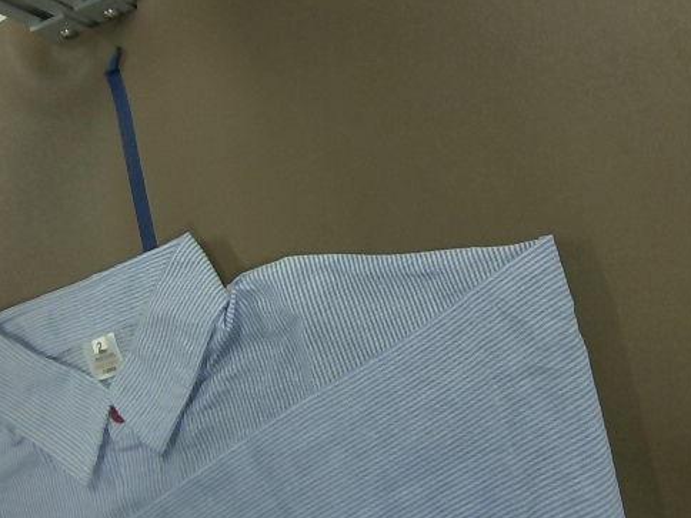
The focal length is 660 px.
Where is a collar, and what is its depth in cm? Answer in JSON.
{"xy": [167, 291], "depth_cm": 37.5}
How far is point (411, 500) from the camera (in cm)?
33.1
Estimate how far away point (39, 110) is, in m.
0.415
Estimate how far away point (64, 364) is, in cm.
40.1
